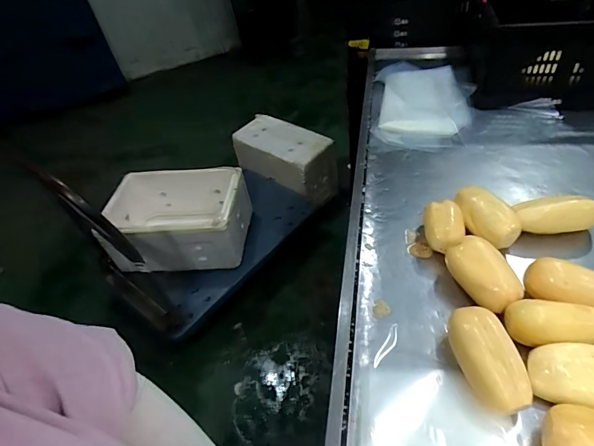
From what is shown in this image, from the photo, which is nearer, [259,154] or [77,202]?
[77,202]

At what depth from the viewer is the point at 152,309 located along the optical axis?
1370 millimetres

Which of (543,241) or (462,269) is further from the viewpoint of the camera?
(543,241)

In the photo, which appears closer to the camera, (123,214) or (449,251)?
(449,251)

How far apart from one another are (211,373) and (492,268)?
1123mm

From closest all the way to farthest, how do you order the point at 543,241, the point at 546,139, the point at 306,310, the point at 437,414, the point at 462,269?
the point at 437,414, the point at 462,269, the point at 543,241, the point at 546,139, the point at 306,310

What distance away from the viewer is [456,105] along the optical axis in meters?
1.037

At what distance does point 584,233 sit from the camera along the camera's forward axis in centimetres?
67.3

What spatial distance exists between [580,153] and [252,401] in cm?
123.6

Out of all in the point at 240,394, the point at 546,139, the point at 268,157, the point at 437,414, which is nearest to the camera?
the point at 437,414

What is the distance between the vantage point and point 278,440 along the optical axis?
1223 mm

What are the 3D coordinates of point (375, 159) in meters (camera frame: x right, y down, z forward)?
(0.195, -0.157, 0.919)

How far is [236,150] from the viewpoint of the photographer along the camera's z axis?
1.944 m

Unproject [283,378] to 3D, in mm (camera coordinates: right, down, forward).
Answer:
(-48, 558, 1362)

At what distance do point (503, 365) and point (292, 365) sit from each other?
100.8 centimetres

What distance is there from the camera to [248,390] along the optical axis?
1.352 metres

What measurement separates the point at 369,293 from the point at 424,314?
9.8 cm

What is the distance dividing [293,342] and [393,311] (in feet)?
2.948

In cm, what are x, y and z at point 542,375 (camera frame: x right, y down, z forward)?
(33.5, 20.8, 49.0)

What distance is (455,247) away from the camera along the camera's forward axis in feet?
2.068

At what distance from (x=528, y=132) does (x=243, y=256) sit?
1133mm

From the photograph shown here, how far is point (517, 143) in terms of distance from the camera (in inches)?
35.91

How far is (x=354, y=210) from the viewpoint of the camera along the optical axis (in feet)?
2.580
